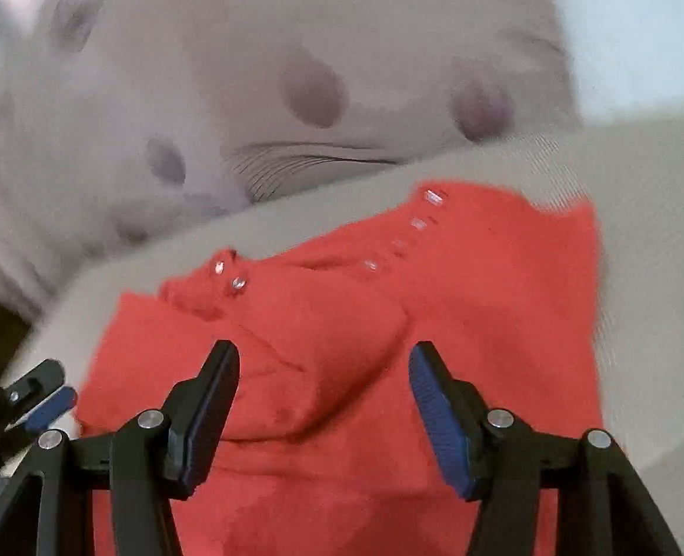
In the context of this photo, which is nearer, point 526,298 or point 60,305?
point 526,298

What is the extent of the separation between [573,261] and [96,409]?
13.64 inches

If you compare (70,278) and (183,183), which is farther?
(70,278)

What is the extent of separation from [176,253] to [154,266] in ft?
0.130

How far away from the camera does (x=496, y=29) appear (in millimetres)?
223

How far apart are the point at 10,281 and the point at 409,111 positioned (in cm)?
94.1

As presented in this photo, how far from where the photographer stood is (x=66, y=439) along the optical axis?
0.061 meters

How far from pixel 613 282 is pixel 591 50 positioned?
0.210 meters

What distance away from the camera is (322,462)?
0.162 m

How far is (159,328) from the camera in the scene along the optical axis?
264 mm

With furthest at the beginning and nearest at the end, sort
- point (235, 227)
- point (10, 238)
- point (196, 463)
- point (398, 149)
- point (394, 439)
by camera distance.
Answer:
point (10, 238)
point (235, 227)
point (398, 149)
point (394, 439)
point (196, 463)

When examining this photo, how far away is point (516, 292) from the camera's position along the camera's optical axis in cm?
17.9

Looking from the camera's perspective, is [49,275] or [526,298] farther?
[49,275]

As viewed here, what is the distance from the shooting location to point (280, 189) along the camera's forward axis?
0.376 metres

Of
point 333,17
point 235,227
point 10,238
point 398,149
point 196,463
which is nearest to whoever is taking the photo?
point 196,463

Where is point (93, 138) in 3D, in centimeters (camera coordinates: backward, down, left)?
(-35.9, -17.4, 31.7)

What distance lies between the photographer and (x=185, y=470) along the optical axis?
0.064m

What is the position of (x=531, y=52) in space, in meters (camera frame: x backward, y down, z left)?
(-0.230, -0.185, -0.164)

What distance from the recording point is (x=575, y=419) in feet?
0.400

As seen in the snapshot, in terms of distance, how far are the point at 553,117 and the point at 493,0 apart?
123 mm

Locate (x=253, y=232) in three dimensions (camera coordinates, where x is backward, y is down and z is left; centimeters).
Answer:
(-37.1, -4.7, 9.3)

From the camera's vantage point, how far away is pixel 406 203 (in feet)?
0.904

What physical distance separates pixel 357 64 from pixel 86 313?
491 mm
